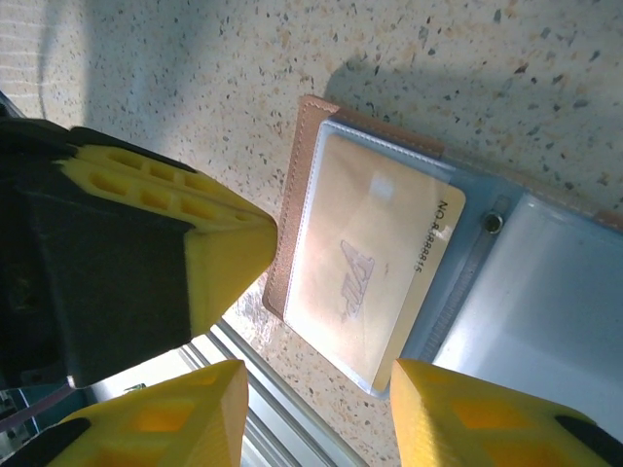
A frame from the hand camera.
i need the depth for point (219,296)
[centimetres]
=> 10.8 cm
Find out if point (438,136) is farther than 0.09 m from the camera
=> yes
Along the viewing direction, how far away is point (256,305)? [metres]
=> 0.208 m
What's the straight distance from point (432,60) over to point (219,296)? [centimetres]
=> 9.3 cm
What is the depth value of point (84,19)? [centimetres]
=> 25.5 cm
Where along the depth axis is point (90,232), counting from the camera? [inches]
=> 3.4 in
